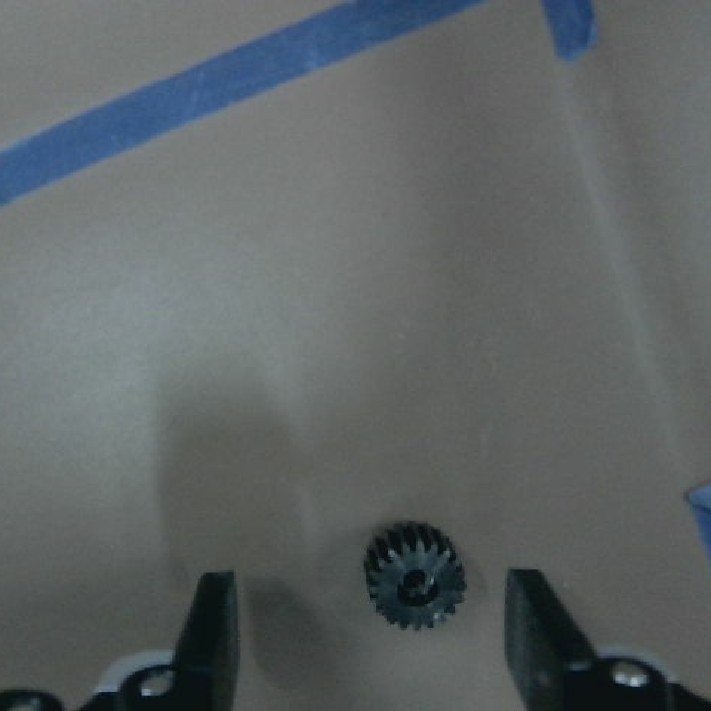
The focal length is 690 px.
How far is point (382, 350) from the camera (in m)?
0.15
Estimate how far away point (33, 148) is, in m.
0.14
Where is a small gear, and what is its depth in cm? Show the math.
Position in the image: (412, 566)
Endpoints: (389, 527), (437, 623)
Size in the image = sqrt((437 - 389)^2 + (623 - 527)^2) = 107 px
Physical size ≈ 2.6 cm
Depth = focal length * physical size / size in the image = 690 * 2.6 / 107 = 16.8 cm
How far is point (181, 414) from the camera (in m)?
0.15
